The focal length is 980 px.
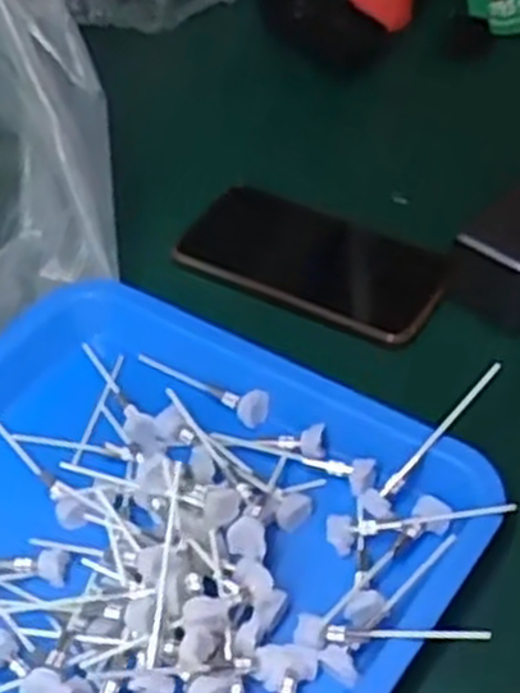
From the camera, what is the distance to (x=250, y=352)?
1.708 feet

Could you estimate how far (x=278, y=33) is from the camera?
0.81 metres

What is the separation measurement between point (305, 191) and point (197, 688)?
0.42 metres

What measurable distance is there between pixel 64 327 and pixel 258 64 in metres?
0.31

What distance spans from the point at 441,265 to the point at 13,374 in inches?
10.13

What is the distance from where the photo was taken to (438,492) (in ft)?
1.52

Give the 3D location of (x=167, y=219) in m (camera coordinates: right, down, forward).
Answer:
(-0.064, -0.087, 0.707)

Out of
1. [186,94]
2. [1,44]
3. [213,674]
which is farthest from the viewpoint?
[186,94]

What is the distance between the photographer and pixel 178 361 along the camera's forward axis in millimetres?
548

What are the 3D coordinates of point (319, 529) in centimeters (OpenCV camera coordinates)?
(3.0, 9.1, 47.6)

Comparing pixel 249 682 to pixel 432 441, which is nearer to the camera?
pixel 249 682

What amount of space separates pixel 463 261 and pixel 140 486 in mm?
240

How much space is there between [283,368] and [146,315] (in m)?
0.09

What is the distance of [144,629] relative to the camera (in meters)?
0.41

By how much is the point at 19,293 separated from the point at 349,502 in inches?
10.05

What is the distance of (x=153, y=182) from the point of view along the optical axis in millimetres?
704

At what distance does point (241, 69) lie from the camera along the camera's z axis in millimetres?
758

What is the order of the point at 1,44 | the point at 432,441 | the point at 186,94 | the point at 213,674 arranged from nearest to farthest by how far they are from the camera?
the point at 213,674 → the point at 432,441 → the point at 1,44 → the point at 186,94

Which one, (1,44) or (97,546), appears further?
(1,44)

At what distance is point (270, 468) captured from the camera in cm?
50.0

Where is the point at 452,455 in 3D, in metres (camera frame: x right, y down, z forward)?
(0.093, 0.053, 0.464)

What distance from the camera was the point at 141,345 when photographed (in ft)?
1.83

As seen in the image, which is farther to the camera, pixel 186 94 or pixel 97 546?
pixel 186 94
